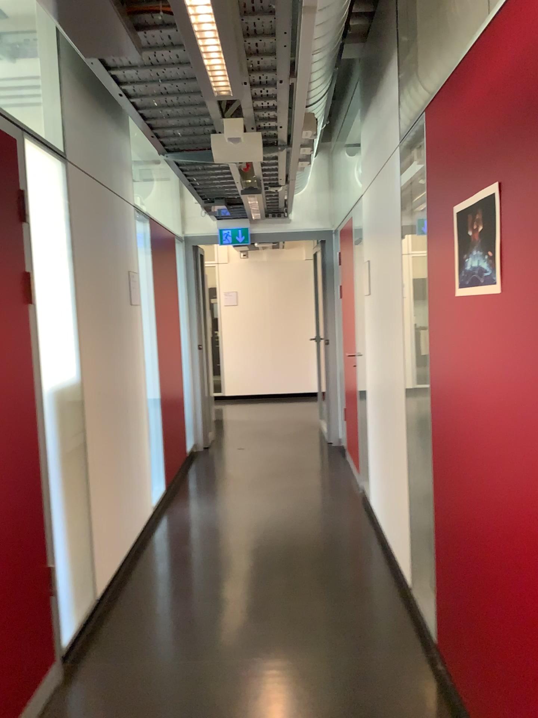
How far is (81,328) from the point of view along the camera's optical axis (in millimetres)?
2820

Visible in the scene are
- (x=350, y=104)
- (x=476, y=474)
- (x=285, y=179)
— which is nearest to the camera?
(x=476, y=474)

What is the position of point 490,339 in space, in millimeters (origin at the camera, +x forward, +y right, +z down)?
(1604, 589, -47)

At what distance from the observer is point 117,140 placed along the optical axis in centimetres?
354

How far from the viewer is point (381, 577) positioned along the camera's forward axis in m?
3.12

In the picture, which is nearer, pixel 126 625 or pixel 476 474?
pixel 476 474

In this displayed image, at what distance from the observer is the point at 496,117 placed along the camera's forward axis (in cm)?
149

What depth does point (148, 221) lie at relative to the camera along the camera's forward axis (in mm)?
4359

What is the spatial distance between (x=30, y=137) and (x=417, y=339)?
1.79 metres

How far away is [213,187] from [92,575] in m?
2.70

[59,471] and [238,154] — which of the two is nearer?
[59,471]

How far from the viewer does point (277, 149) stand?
11.0 feet

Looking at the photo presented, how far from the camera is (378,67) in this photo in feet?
10.4

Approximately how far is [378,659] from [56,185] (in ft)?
7.92

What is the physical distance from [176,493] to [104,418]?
174 cm

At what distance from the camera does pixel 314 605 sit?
288cm

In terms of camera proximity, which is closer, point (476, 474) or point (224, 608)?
point (476, 474)

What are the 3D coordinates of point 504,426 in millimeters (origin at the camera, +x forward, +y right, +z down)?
(1515, 592, 175)

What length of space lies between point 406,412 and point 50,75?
221 centimetres

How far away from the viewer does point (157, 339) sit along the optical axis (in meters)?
4.54

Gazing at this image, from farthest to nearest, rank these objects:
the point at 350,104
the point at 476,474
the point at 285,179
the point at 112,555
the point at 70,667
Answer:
the point at 285,179, the point at 350,104, the point at 112,555, the point at 70,667, the point at 476,474

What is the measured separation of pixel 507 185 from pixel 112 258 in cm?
245

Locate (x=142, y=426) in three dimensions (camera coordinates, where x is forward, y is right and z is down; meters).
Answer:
(4.02, -0.85, 0.47)
